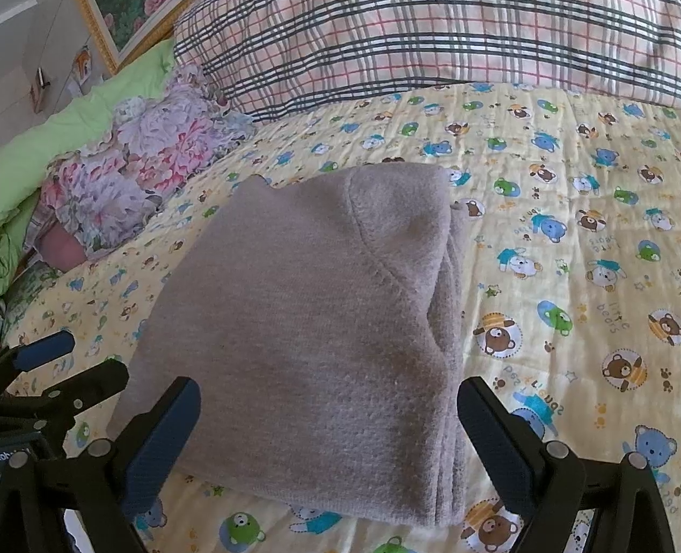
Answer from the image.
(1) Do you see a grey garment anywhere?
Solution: Yes.
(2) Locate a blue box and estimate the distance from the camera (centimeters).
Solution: Not visible.
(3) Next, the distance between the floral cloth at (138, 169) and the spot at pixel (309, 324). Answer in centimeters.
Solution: 54.7cm.
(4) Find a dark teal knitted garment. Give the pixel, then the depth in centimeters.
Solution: No dark teal knitted garment in view.
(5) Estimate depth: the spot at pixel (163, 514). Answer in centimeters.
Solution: 14.6cm.
